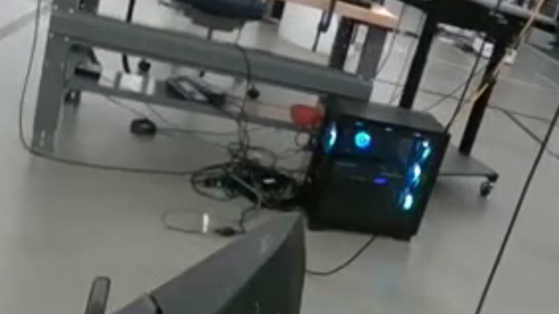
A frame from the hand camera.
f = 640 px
Given 3.5 m, is the surface at column 398, row 237 nearer the camera than that? Yes or no?
Answer:
yes
Calculate the distance from the surface at column 101, row 164 to the surface at column 352, row 178. [metres]
Answer:
Around 0.99 m.
Tell me the distance from the camera to the surface at column 463, row 247. [metres]
Answer:
I'd estimate 2.70 m.
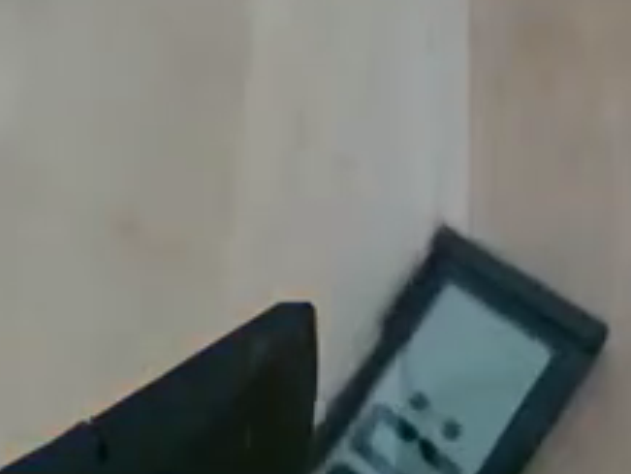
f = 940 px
Given 0.1 m, is the surface at column 10, row 36 nearer the camera than that? Yes or no?
Answer:
no
Calculate the distance from the surface at column 362, row 132 to the surface at column 501, row 56. [metres]
Answer:
Around 0.03 m.
Tell me the distance from the camera to the surface at column 440, row 341. [metres]
Answer:
I'd estimate 0.16 m.
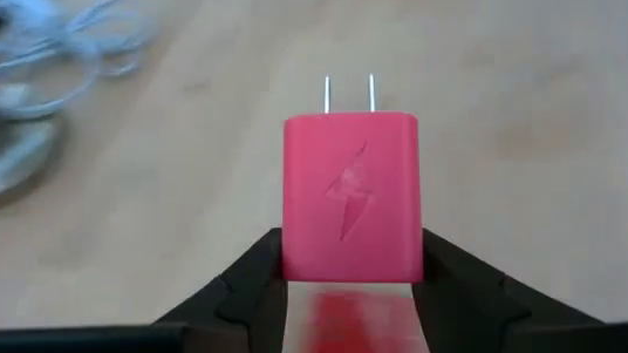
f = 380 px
Given 0.6 m, is the surface at column 524, row 172 nearer the camera than that? Yes or no?
Answer:
yes
Calculate the distance from the surface at column 327, row 133 to the surface at column 343, row 26. [metres]
Answer:
Around 0.25 m.
Tell me the distance from the camera to the surface at column 230, row 242. [metres]
Answer:
I'd estimate 0.23 m.
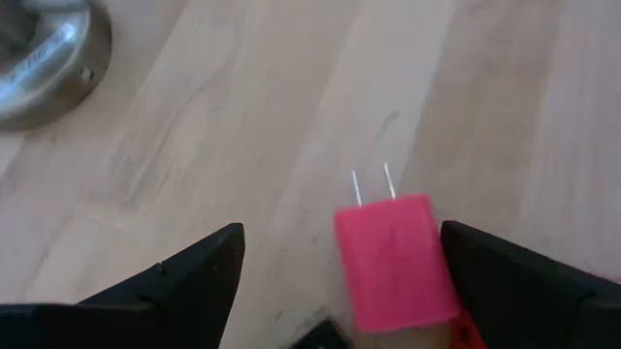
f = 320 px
Given 0.2 m, is the surface at column 221, row 154 nearer the camera than that? Yes or no?
Answer:
yes
Calculate the distance from the surface at column 369, row 269 to the surface at column 219, row 106. [metres]
Answer:
Around 0.10 m.
Tell me the distance from the camera to the surface at column 308, row 244. [metres]
Answer:
I'd estimate 0.13 m.
